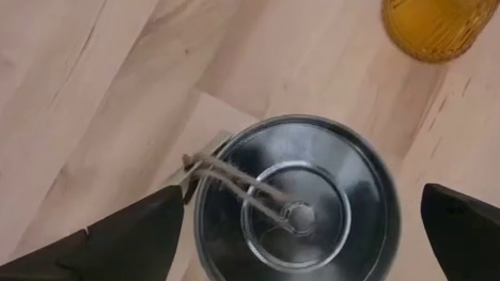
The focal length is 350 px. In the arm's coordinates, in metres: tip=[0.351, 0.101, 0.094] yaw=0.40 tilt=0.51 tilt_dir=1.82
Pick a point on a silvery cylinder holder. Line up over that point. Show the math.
Silvery cylinder holder: pixel (296, 217)
Where the gripper would land: (296, 198)
Error right in the image ≈ 0.000 m
Error up in the image ≈ -0.007 m
Image right, in the arm's axes = (cos(yaw), sin(yaw)) = (cos(0.40), sin(0.40)) = (0.921, 0.389)
Image up, in the arm's axes = (-sin(yaw), cos(yaw)) = (-0.389, 0.921)
Move = error right × image right + error up × image up = 0.000 × (0.921, 0.389) + (-0.007) × (-0.389, 0.921) = (0.003, -0.006) m
Goal = tip + move = (0.351, 0.101) + (0.003, -0.006) = (0.354, 0.095) m
Length of the move = √(0.003² + (-0.006)²) = 0.007 m
Already lined up (within 0.02 m)? 0.007 < 0.02, so yes
